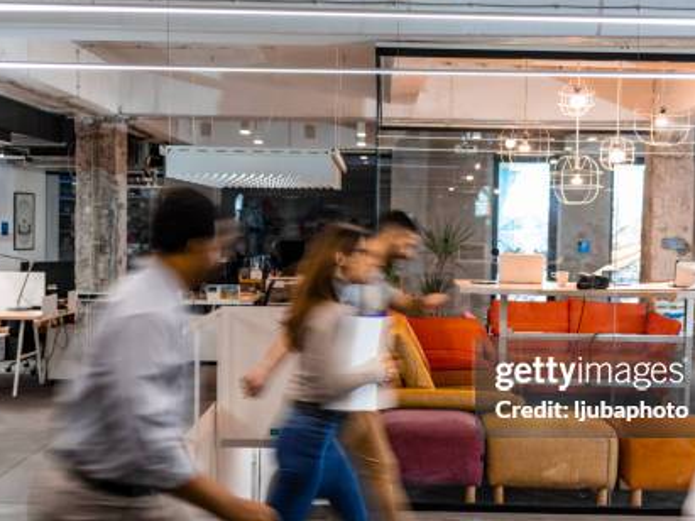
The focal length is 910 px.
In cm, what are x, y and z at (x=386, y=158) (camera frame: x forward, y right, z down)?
(618, 26, -69)

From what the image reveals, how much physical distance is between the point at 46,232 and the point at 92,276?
5026 mm

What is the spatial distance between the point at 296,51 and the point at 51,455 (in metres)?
4.16

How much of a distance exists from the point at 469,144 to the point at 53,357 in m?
5.07

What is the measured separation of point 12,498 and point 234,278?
5.56 meters

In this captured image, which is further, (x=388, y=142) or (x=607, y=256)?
(x=607, y=256)

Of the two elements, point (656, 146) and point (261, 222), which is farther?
point (261, 222)

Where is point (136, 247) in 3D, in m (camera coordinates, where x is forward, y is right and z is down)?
(7.15, -1.63, -0.10)

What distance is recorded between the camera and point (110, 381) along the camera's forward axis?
6.75 feet

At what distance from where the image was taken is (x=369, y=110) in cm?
767

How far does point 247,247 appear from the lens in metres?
11.9

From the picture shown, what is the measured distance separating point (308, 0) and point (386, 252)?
1850mm

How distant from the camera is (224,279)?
10.7 metres

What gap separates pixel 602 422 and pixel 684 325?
2776 millimetres

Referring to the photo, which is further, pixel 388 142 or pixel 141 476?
pixel 388 142

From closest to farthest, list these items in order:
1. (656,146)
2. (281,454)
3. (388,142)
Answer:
(281,454) < (388,142) < (656,146)

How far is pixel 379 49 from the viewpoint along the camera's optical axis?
5.19 m

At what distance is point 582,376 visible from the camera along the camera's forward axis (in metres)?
5.00

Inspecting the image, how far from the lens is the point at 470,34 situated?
502 cm

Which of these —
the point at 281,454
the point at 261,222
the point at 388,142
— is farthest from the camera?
the point at 261,222

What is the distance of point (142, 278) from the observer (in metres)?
2.17

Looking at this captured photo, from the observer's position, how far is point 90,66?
4.90 m

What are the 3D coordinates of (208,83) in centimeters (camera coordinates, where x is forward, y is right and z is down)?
(812, -122, -155)
